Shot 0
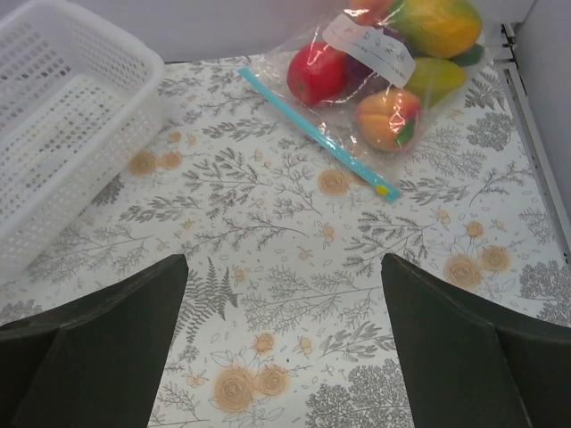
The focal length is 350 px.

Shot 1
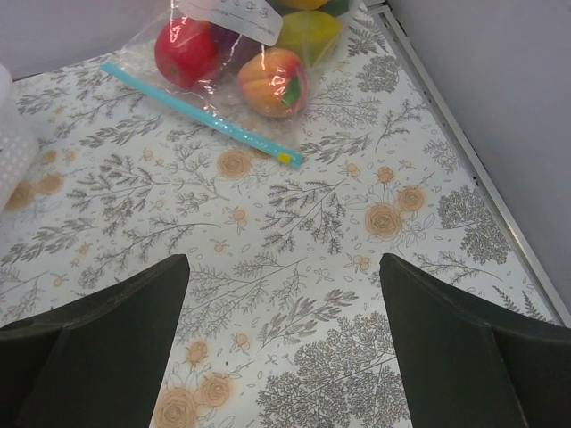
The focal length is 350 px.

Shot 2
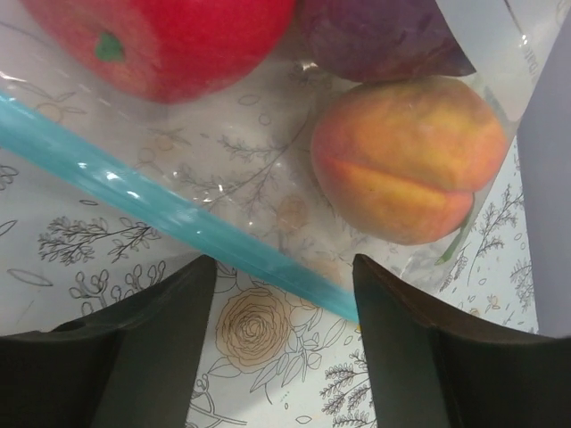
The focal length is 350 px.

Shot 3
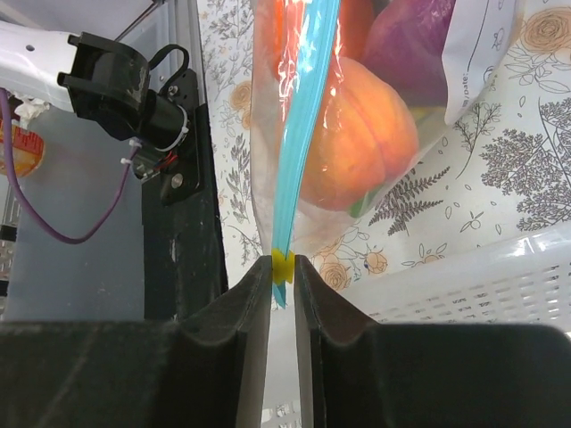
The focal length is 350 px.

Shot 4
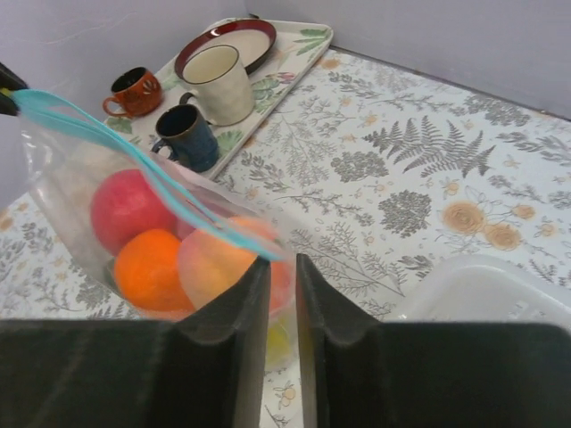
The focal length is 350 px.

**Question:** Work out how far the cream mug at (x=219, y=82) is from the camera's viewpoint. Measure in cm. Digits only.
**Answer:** 48.3

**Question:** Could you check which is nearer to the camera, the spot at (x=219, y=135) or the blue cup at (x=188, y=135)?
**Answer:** blue cup at (x=188, y=135)

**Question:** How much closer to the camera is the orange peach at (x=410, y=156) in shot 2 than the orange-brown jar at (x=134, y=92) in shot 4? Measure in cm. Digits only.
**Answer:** 46.8

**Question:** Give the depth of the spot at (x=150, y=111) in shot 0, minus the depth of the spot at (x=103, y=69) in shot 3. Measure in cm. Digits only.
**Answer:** 8.3

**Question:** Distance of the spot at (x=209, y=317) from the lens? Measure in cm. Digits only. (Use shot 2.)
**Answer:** 15.5

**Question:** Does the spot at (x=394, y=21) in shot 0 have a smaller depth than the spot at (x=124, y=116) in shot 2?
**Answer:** No.

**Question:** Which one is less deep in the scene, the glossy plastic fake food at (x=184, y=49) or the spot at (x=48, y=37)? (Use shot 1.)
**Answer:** glossy plastic fake food at (x=184, y=49)

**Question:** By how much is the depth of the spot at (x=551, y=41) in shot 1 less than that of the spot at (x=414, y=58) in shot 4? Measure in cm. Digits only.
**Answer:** 22.9

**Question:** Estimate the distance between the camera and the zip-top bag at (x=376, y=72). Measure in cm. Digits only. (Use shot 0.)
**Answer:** 39.9

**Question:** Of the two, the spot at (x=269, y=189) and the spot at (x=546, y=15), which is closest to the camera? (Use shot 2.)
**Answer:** spot at (x=546, y=15)

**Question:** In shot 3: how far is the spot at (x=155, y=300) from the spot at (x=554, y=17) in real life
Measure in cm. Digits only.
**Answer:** 46.2

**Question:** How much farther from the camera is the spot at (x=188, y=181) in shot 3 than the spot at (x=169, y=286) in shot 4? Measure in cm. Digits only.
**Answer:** 18.4

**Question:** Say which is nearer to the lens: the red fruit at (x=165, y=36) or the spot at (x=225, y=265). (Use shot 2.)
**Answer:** red fruit at (x=165, y=36)

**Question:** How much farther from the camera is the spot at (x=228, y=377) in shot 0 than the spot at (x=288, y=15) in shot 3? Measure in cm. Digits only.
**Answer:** 23.7

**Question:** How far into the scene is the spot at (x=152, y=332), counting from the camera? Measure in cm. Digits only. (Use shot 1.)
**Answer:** 11.3

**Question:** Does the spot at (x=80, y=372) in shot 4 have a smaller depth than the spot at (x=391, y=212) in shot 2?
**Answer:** Yes.

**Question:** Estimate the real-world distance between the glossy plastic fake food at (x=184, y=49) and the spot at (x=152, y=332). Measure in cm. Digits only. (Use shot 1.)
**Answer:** 35.9

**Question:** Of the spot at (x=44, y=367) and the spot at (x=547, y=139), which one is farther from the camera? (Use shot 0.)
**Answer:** spot at (x=547, y=139)

